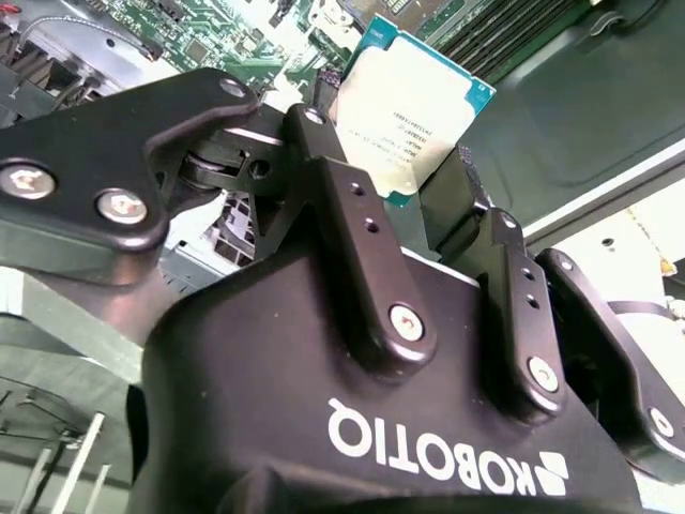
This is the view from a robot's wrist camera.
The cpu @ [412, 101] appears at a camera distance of 14 cm.
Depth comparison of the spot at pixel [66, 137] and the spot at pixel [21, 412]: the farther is the spot at pixel [21, 412].
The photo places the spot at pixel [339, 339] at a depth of 6 cm.
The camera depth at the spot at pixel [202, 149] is 10 cm.
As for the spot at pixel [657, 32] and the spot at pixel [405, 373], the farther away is the spot at pixel [657, 32].
